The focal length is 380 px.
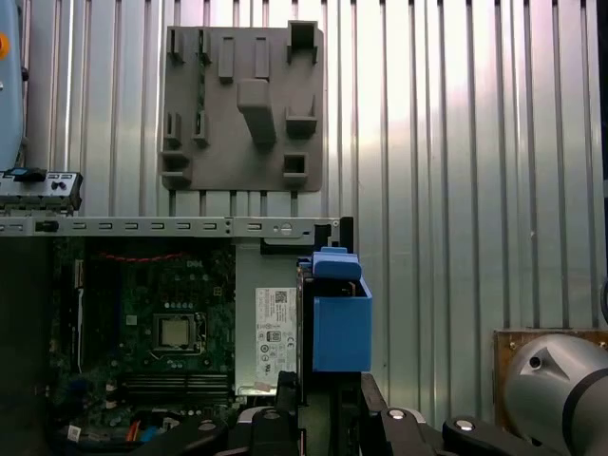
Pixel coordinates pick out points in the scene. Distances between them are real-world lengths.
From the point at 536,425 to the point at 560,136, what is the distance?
37.0 centimetres

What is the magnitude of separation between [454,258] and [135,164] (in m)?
0.437

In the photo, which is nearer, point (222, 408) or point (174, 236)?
point (174, 236)

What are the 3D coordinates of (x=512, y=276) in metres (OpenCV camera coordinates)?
(0.275, 0.058, 0.493)

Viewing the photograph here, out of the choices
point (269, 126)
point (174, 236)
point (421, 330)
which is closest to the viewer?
point (174, 236)

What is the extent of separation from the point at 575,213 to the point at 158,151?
0.562 m

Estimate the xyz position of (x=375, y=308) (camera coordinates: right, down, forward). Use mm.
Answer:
(93, 98, 487)

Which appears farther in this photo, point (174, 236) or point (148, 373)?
point (148, 373)

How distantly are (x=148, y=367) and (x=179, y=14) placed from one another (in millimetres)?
463

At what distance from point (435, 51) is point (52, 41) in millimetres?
516

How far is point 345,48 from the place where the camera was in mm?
505

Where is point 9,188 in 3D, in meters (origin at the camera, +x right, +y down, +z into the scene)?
(-0.280, -0.042, 0.353)

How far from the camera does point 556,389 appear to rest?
0.412 meters

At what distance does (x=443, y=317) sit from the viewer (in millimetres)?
488

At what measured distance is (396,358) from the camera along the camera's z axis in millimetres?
485

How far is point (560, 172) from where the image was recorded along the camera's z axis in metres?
0.502

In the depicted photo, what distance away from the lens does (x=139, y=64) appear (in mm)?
497

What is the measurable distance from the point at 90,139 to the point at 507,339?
602mm

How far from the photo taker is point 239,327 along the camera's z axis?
1.070 ft

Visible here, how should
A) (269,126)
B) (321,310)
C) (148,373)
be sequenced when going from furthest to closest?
(148,373)
(269,126)
(321,310)

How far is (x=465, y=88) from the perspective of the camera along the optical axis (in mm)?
505

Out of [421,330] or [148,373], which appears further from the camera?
[421,330]

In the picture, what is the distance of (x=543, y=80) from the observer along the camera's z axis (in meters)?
0.508
